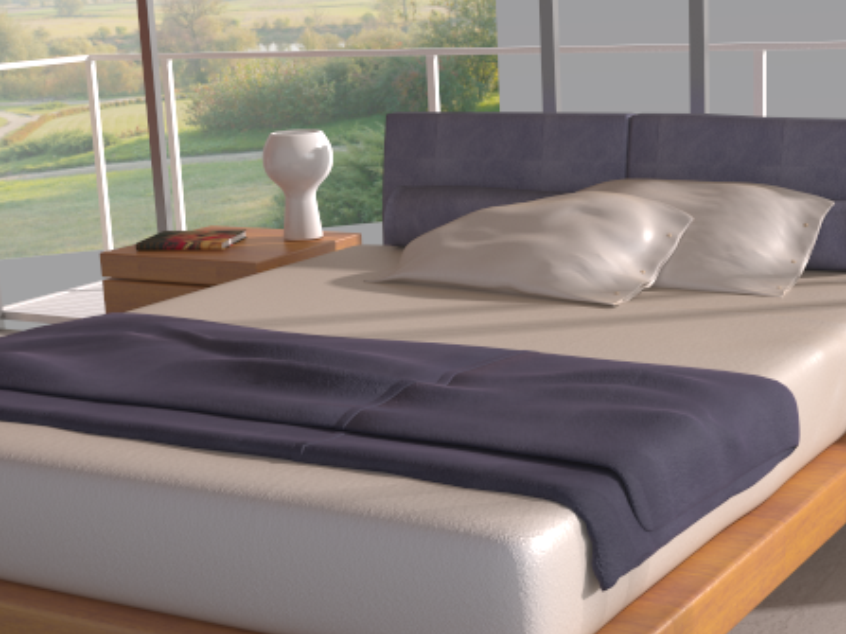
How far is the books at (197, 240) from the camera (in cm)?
539.8
